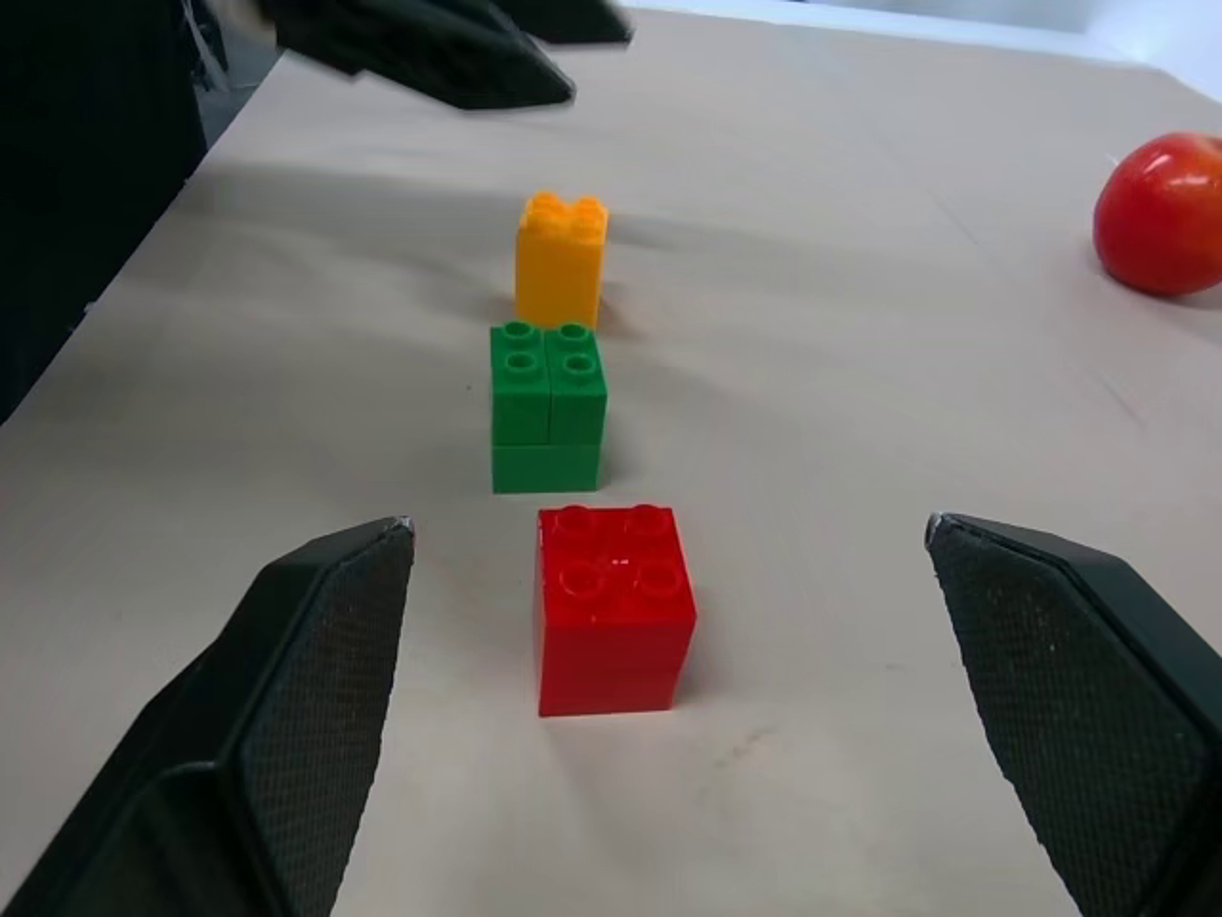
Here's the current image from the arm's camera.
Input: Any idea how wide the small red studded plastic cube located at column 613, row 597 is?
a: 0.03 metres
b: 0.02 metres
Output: a: 0.03 metres
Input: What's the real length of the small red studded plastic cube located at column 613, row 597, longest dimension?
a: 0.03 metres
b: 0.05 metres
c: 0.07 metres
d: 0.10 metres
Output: b: 0.05 metres
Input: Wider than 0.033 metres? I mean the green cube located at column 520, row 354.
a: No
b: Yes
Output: a: No
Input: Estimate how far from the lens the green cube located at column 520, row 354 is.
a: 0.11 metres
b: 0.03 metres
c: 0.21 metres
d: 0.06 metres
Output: c: 0.21 metres
